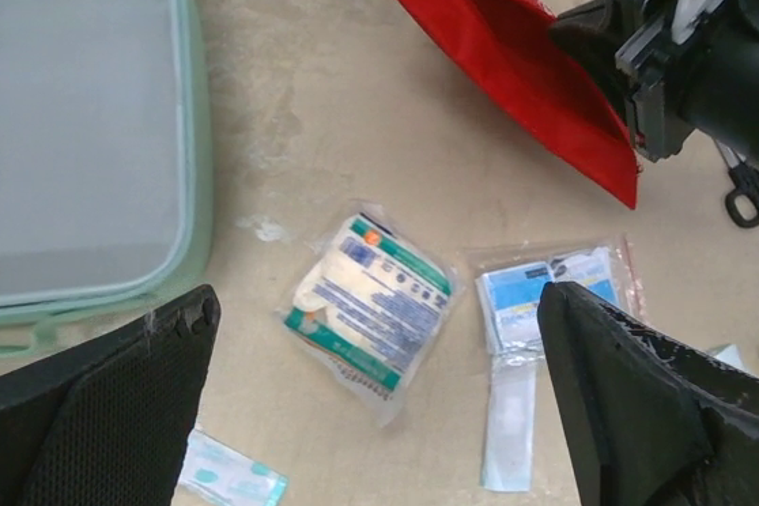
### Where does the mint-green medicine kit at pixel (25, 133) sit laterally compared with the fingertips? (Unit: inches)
left: 9 inches

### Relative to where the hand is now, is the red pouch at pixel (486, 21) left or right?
right

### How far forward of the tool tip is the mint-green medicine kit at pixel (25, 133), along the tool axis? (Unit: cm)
18 centimetres

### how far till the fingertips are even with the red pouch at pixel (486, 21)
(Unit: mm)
205 millimetres

